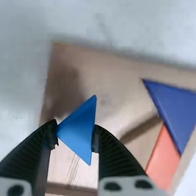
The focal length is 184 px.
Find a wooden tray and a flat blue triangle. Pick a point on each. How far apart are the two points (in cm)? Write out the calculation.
Wooden tray: pixel (69, 81), depth: about 11.9 cm
Flat blue triangle: pixel (79, 131), depth: about 11.0 cm
Offset in the image plane: about 3.1 cm
Depth offset = 11.9 - 11.0 = 0.9 cm
Straight-line distance = sqrt(offset in the image plane^2 + depth offset^2) = sqrt(3.1^2 + 0.9^2) = 3.2 cm
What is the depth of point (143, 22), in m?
0.113
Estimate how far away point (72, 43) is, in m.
0.111
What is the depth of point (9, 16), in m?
0.101
